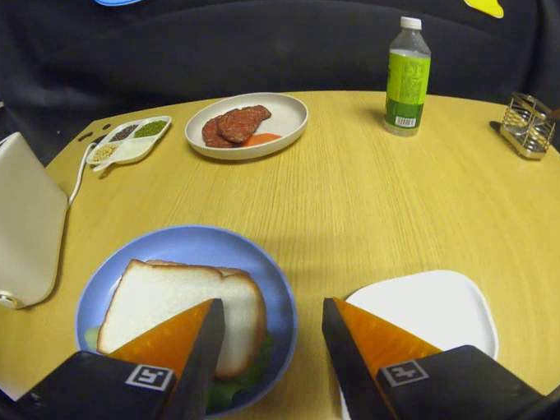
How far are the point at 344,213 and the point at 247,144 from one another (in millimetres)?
195

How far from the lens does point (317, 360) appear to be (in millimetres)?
186

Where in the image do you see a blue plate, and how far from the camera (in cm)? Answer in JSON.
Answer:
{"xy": [169, 242], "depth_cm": 25.7}

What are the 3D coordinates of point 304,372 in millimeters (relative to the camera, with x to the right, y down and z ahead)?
(21, 151, 180)

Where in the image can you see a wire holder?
[529,123]

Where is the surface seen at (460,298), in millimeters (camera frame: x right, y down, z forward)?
(162, 93, 190)

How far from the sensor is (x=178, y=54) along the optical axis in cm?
49.2

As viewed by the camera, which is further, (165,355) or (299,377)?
(299,377)

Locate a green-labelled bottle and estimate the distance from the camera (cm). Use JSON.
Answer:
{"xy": [407, 78], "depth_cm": 30.5}

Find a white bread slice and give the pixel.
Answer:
[165, 296]

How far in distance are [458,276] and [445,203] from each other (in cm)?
11.3

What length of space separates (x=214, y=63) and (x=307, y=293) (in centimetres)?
57.2

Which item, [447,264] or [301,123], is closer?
[447,264]

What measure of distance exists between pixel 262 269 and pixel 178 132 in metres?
0.375

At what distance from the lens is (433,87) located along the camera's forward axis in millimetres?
530

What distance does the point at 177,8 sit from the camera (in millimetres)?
391

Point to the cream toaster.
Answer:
(5, 223)

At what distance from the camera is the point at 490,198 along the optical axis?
10.51 inches

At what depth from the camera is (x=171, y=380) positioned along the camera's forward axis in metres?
0.068

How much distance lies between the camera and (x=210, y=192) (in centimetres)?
33.7

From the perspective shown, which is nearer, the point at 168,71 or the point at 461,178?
the point at 461,178

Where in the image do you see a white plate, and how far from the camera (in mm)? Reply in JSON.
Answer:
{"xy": [283, 119], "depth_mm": 439}

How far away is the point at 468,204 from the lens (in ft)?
0.882
